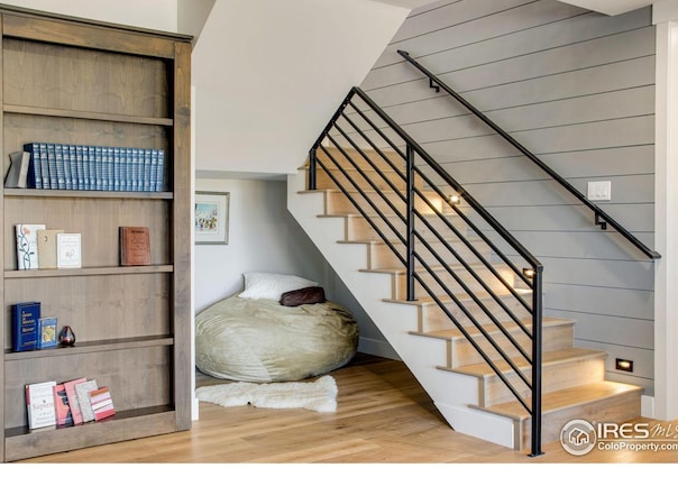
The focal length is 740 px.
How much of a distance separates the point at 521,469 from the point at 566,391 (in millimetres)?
996

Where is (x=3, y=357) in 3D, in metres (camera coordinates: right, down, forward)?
(-1.55, 0.55, 3.43)

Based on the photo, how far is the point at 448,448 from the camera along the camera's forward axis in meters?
3.60

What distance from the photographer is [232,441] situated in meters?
3.72

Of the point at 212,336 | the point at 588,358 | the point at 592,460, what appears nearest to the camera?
the point at 592,460

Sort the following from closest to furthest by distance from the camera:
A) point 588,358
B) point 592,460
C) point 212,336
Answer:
point 592,460
point 588,358
point 212,336

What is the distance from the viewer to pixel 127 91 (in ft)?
13.0

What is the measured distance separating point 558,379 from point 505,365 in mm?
349

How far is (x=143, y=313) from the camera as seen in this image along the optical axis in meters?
4.04

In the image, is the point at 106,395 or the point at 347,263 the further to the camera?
the point at 347,263

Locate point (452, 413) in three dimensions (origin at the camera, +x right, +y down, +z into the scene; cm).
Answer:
(60, 93, 393)

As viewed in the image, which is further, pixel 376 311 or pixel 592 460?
pixel 376 311

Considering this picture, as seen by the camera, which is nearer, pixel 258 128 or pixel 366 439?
pixel 366 439

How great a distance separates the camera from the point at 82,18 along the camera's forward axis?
3.62 metres

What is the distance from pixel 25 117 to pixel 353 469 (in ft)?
7.64

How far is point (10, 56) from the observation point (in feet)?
11.9

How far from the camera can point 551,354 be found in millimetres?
4373

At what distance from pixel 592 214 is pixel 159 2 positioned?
2.78 metres

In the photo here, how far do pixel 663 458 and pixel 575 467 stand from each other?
1.65 feet

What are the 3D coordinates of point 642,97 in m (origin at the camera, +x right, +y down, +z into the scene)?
(1.72, -0.80, 4.21)

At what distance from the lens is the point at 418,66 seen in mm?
5458

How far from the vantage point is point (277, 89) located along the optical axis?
4.61 meters

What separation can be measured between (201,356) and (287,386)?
0.73 meters
